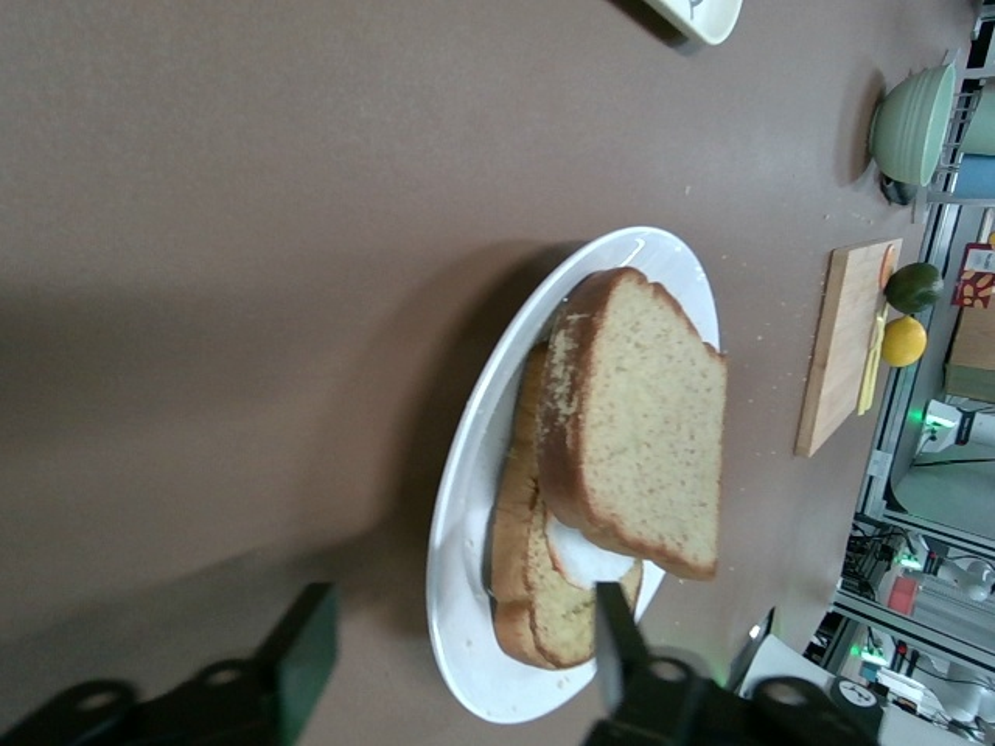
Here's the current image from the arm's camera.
1. To center the top slice at [633, 387] on the gripper's axis, what sideways and vertical motion is required? Round it.
Right 6 centimetres, up 5 centimetres
2. In the gripper frame, what is the left/right and up/down move toward the plate at [502, 690]? Round it.
Right 1 centimetre, down 7 centimetres
3. If the hand keeps moving straight where it points, how far until the fingertips are level with the plate at [502, 690]? Round it.
8 centimetres
4. Still short of the top slice at [633, 387] after the jaws advance 10 centimetres straight ahead? Write 1 for yes and 0 for no.
0
